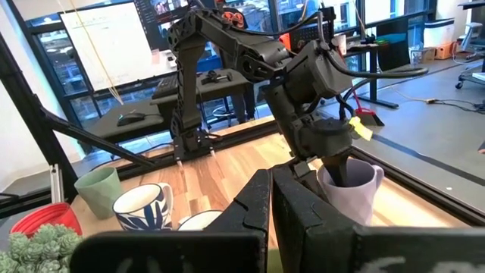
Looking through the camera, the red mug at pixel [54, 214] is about 47 centimetres away.
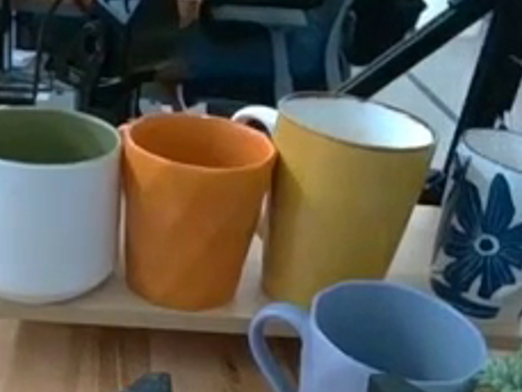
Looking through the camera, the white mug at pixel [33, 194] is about 39 centimetres away.
